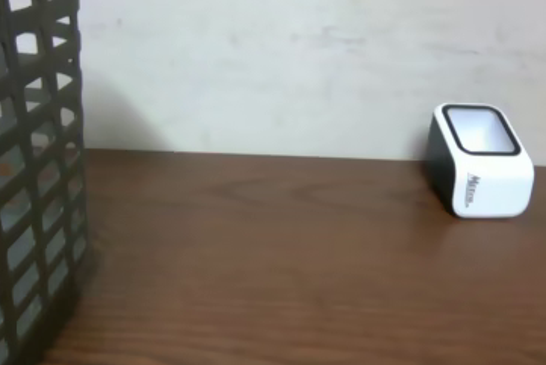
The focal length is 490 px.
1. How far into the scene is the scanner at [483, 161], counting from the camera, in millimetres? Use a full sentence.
In this image, the depth of the scanner at [483, 161] is roughly 493 mm.
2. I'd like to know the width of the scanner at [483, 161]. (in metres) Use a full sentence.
The scanner at [483, 161] is roughly 0.12 m across.
